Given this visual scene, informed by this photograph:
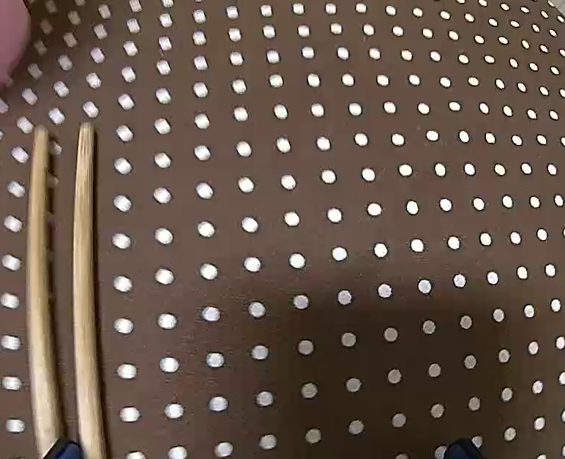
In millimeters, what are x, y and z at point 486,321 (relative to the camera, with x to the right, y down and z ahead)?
(60, 24, 120)

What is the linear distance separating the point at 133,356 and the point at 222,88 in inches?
3.32

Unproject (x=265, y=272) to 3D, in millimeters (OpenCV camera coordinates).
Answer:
(-5, 11, 119)

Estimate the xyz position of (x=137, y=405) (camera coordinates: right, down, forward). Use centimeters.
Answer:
(-3.7, 4.4, 10.5)

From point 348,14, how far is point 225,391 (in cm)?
13.5

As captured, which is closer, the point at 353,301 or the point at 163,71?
the point at 353,301

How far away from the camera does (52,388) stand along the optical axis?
0.335ft

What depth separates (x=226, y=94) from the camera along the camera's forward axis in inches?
5.36

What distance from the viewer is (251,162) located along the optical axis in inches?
5.08

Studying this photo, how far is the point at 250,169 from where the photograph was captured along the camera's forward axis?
0.13m

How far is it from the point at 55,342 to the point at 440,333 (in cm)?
10.6

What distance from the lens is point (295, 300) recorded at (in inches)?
4.62

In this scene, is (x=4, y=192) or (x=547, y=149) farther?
(x=547, y=149)

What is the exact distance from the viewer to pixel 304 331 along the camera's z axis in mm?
115

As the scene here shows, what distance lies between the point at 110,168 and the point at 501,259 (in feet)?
0.39

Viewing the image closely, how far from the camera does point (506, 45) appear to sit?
0.16 meters

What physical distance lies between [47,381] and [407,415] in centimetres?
9.7

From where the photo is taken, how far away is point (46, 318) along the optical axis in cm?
10.8

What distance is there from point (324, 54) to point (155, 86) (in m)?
0.06

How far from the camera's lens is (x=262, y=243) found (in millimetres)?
121
